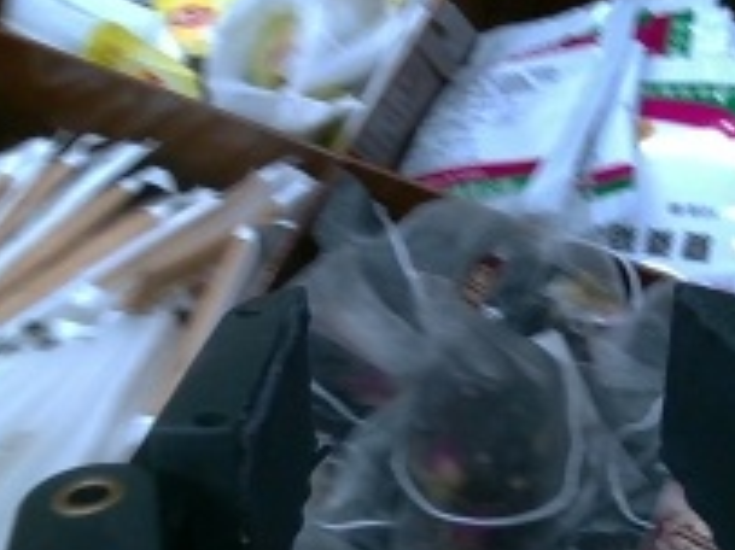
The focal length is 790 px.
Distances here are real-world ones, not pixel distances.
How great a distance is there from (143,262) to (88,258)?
0.021 m

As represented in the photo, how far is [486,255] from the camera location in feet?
0.553

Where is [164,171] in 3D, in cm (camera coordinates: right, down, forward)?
(-5.2, -2.6, 20.7)

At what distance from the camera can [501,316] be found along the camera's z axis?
164 mm

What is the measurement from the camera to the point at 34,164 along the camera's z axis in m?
0.210

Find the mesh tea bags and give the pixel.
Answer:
[479,399]

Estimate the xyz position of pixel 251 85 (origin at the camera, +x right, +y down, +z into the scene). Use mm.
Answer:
(-30, -50, 211)

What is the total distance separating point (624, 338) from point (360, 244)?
0.059m

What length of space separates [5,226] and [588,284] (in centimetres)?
14.0

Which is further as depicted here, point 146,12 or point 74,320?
point 146,12

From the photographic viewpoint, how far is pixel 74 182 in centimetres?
20.4

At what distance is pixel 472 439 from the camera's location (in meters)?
0.150

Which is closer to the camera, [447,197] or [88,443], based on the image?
[88,443]

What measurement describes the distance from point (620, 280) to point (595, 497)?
0.049m

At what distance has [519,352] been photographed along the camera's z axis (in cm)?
15.6

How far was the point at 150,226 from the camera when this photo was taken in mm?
189

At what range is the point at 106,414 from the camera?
0.158 meters

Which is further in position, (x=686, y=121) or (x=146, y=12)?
(x=146, y=12)
